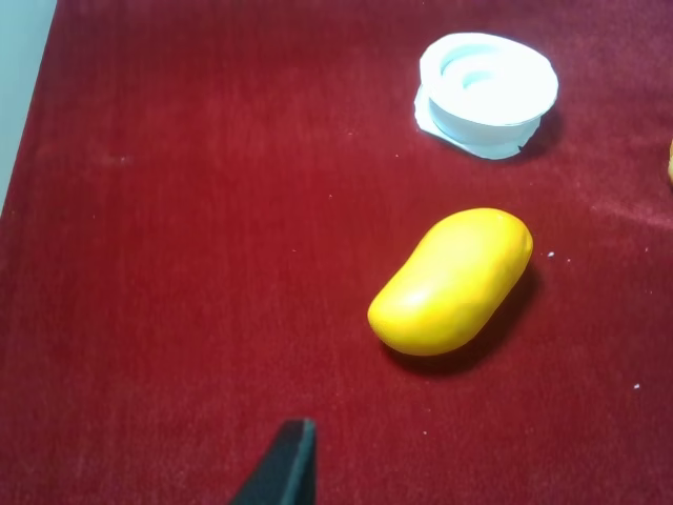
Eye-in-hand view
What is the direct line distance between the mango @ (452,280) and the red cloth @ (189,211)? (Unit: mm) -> 161 mm
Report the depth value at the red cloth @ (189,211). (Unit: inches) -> 14.8 in
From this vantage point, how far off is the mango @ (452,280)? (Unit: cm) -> 31.8 cm
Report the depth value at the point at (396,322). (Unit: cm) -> 31.2 cm
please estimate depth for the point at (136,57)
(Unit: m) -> 0.448 m
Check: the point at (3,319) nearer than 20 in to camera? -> yes
